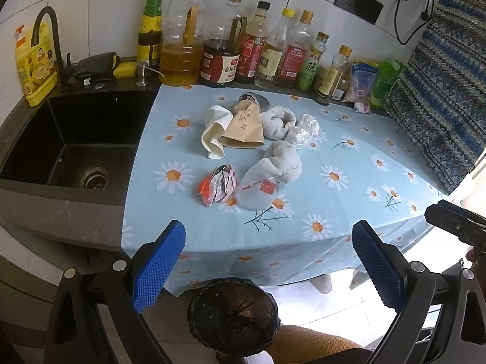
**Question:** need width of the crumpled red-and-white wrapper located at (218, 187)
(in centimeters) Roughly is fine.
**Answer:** Around 4 cm, I'd say.

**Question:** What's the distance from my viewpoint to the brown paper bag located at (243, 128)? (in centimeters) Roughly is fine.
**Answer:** It's roughly 37 cm from the lens.

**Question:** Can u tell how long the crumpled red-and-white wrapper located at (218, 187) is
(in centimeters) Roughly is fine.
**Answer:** It comes to about 6 cm.

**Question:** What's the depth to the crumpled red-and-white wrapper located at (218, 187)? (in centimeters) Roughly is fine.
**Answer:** Depth: 29 cm.

